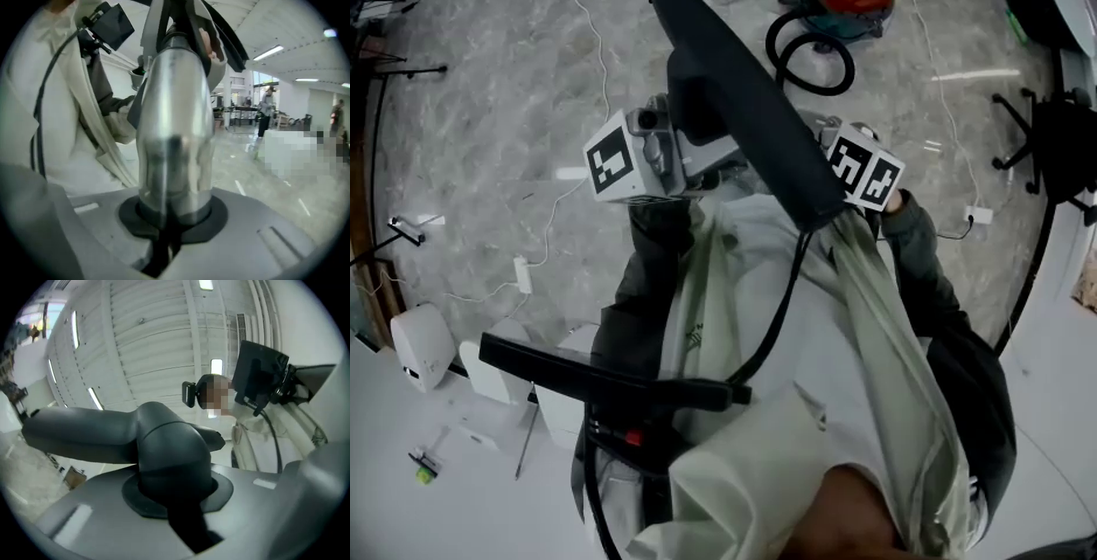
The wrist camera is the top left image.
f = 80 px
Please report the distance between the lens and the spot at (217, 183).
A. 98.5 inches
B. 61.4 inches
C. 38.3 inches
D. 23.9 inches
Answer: C. 38.3 inches
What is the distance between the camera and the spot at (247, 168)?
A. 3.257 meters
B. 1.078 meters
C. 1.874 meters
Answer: B. 1.078 meters
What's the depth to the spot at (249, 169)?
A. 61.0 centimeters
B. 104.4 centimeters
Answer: B. 104.4 centimeters
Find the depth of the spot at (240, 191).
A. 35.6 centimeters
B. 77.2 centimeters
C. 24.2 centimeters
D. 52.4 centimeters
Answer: B. 77.2 centimeters
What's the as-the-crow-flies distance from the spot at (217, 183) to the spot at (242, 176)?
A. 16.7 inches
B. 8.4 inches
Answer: A. 16.7 inches
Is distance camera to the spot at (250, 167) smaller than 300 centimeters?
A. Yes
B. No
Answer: A. Yes
